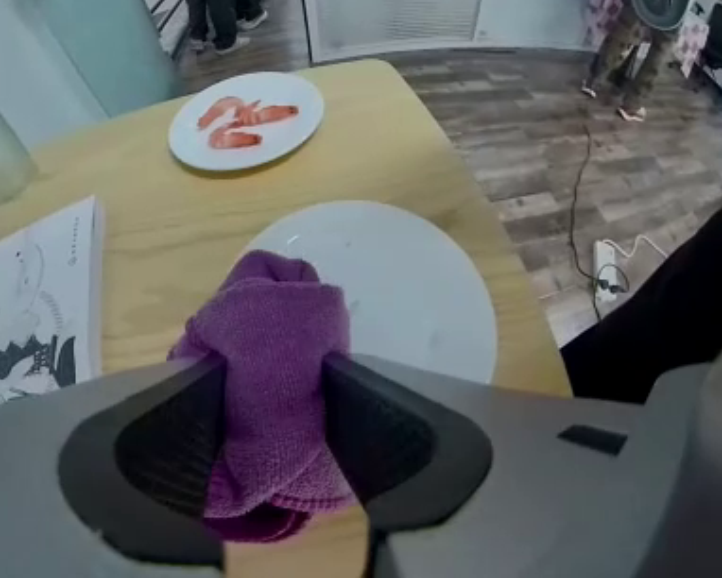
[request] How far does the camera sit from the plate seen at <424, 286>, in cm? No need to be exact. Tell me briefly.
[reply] 17 cm, roughly.
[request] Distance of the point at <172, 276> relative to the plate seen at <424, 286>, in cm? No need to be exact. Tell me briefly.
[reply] That's roughly 16 cm.
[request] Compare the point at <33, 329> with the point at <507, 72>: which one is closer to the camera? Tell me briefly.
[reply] The point at <33, 329> is nearer.
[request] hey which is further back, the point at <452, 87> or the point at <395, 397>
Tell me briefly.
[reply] The farther one is the point at <452, 87>.
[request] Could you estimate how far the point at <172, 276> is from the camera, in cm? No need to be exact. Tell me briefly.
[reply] About 16 cm from the camera.
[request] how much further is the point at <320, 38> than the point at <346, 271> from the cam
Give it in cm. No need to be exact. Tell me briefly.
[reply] It's 113 cm deeper.
